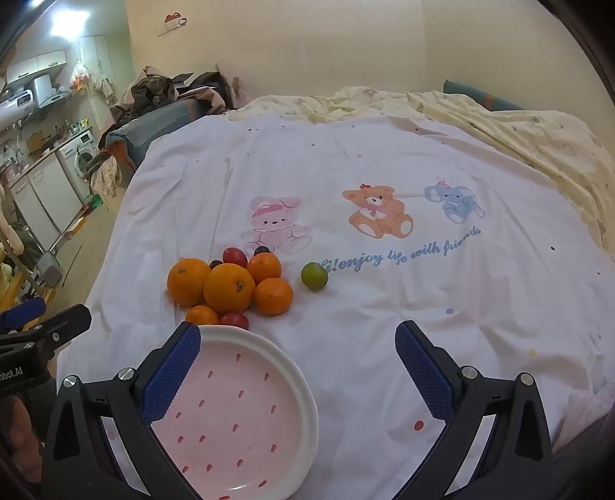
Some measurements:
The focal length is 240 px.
Q: distance from camera to pixel 312,226? Reply in plain English.
A: The camera is separated from pixel 312,226 by 36 centimetres.
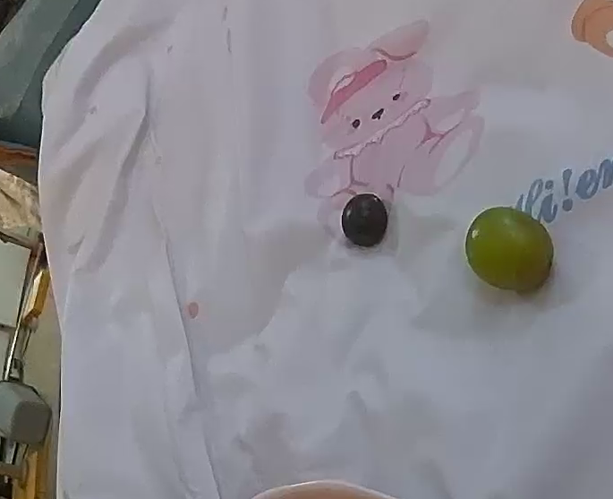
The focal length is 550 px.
Q: distance from camera to pixel 72,227? Reply in plain English.
A: The camera is separated from pixel 72,227 by 50 centimetres.
